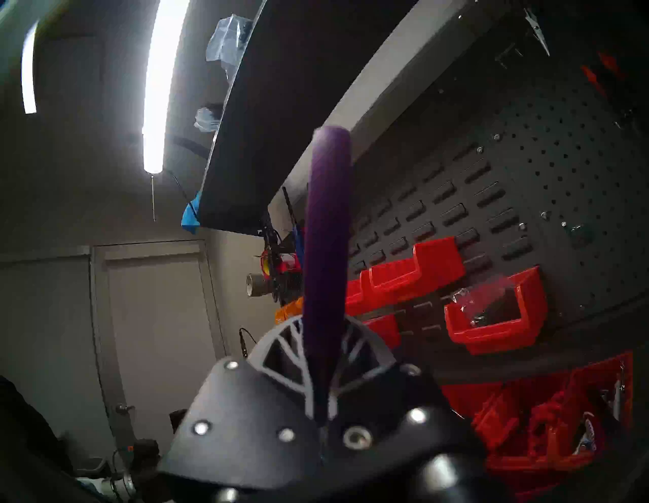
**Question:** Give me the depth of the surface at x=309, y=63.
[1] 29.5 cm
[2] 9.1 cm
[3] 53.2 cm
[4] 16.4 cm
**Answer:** 3

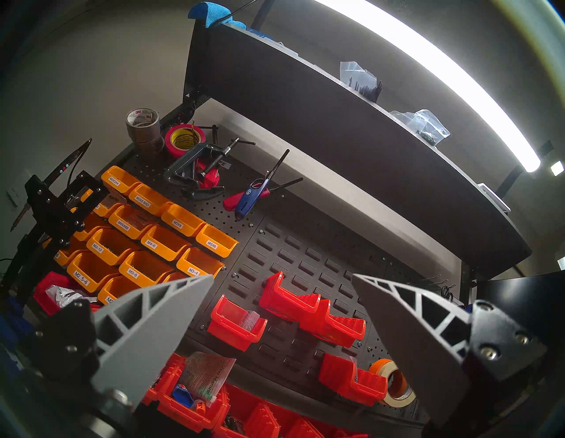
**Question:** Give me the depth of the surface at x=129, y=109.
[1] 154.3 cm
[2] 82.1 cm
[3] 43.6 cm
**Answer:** 2

